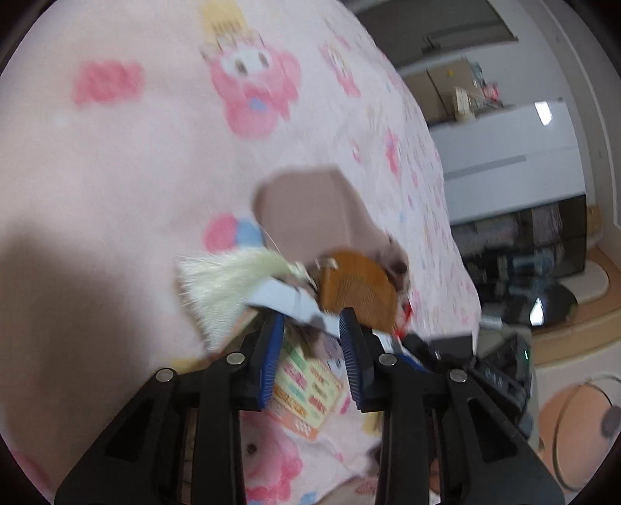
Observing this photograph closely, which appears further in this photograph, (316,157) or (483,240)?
(483,240)

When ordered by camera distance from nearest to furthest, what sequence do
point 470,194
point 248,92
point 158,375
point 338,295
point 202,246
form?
point 158,375 → point 202,246 → point 248,92 → point 338,295 → point 470,194

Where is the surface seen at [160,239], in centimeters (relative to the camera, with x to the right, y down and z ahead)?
(-5.2, -0.5, 7.2)

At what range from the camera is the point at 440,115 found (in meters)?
1.428

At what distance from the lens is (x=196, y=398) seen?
6.0cm

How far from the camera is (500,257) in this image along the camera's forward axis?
1596 millimetres

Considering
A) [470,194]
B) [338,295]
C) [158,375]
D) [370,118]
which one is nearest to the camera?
[158,375]

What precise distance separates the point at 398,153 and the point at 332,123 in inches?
7.58

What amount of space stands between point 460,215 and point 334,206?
1.939 metres

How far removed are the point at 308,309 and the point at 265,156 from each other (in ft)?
0.274

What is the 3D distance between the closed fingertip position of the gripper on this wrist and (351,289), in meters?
0.037

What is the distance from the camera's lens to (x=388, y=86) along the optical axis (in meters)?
0.321

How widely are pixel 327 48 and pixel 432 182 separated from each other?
28.18 inches

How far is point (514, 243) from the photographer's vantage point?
1490mm

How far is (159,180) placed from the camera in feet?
0.235

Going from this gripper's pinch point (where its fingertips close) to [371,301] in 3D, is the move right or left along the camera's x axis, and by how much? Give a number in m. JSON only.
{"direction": "right", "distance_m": 0.046}

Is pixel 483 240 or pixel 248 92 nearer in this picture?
pixel 248 92

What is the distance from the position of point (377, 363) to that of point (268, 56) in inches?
7.18

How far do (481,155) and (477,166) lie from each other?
102 mm

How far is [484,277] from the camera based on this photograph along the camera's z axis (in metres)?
1.743

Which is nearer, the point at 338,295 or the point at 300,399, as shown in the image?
the point at 300,399

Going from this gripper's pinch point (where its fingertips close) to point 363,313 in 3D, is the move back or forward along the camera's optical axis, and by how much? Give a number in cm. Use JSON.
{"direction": "forward", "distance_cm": 3.1}

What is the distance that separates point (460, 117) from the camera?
128.4 cm

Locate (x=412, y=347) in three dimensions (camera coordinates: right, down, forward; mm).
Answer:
(94, 86, 191)

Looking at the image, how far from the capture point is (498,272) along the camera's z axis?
165.3 cm

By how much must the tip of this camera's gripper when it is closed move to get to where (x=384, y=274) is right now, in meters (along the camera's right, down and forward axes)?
(0.061, -0.018, 0.057)

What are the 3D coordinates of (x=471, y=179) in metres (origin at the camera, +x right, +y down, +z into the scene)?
(1.260, -0.577, 1.479)
